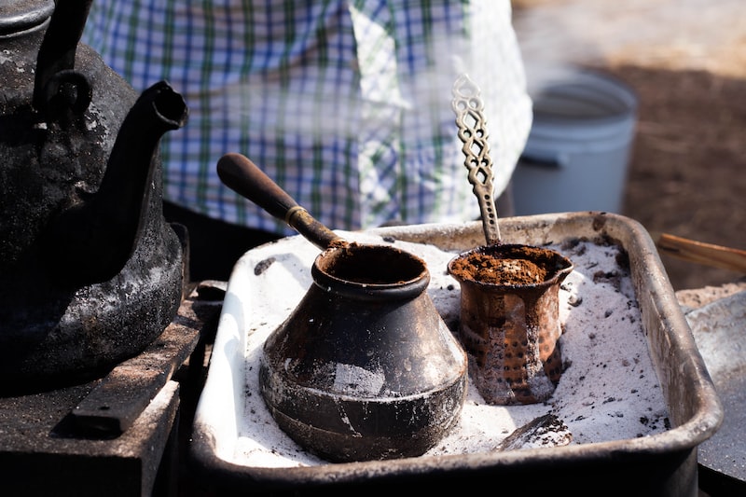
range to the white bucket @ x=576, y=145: 219.1 centimetres
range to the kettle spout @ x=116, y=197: 87.8 centimetres
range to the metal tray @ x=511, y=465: 83.7 centimetres
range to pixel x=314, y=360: 91.8 centimetres
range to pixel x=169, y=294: 98.9 centimetres
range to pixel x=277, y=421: 93.9 centimetres
